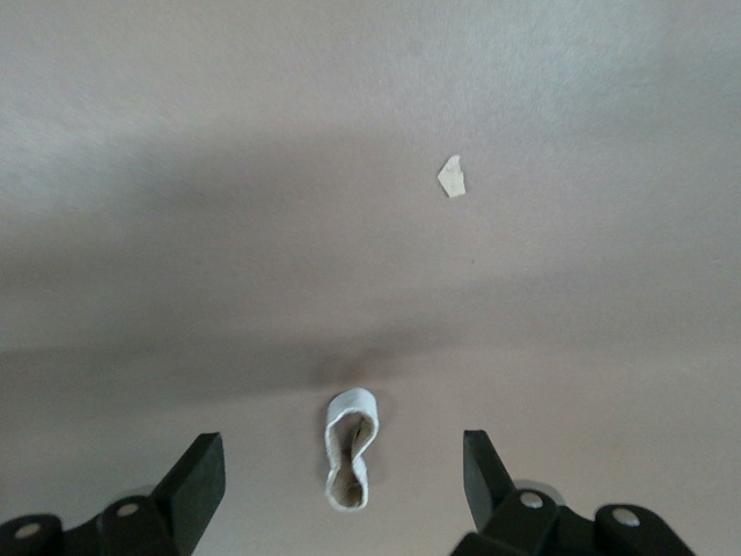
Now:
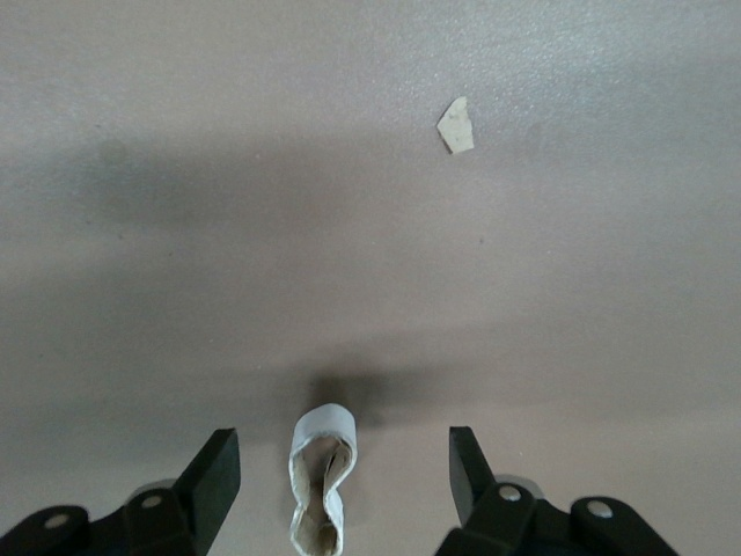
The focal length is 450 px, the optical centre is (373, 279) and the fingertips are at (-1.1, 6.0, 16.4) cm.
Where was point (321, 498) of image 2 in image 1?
[349, 463]
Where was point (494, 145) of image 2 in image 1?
[481, 190]
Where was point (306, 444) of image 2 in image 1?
[338, 419]
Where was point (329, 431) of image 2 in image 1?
[356, 410]
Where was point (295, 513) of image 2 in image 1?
[330, 473]
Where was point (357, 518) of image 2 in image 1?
[378, 478]
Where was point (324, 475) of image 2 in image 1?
[352, 444]
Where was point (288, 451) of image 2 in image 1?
[324, 423]
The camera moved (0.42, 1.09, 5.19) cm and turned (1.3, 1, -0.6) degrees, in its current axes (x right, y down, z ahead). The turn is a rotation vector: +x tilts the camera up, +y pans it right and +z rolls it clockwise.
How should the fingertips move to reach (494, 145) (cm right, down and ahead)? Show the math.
In image 1: (481, 190)
Lens distortion: small
With the camera's turn undone = (481, 190) rotated by (-1.3, -1, 0.6) degrees = (473, 202)
Shift in y = 202 - 145 = 57 px
Pixels from centre = 202 - 279 = -77 px
Depth = (focal length * move down - pixels from centre * move ahead) / shift = (450 * 1.09 - (-77) * 5.19) / 57 = (490.5 - (-399.63)) / 57 = 890.13 / 57 = 15.6 cm
Right of the camera = (x - centre x) * depth / focal length = (494 - 373) * 15.6 / 450 = 4.2 cm
Down from the camera = (y - centre y) * depth / focal length = (145 - 279) * 15.6 / 450 = -4.6 cm
From the fingertips = (right, down, depth) - fingertips = (4.2, -4.6, 15.6) - (-1.1, 6.0, 16.4) = (5.3, -10.6, -0.8) cm
Between the fingers? no
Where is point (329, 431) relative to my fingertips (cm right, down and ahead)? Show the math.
In image 1: (356, 410)
Lens distortion: small
With the camera's turn undone = (356, 410) rotated by (-1.3, -1, 0.6) degrees = (347, 421)
Shift in x = 347 - 329 = 18 px
Pixels from centre = 347 - 373 = -26 px
Depth = (focal length * move right - pixels from centre * move ahead) / shift = (450 * 0.42 - (-26) * 5.19) / 18 = (189 - (-134.94)) / 18 = 323.94 / 18 = 18.0 cm
Right of the camera = (x - centre x) * depth / focal length = (329 - 373) * 18.0 / 450 = -1.8 cm
Down from the camera = (y - centre y) * depth / focal length = (431 - 279) * 18.0 / 450 = 6.1 cm
From the fingertips = (right, down, depth) - fingertips = (-1.8, 6.1, 18.0) - (-1.1, 6.0, 16.4) = (-0.7, 0.1, 1.6) cm
Between the fingers? no
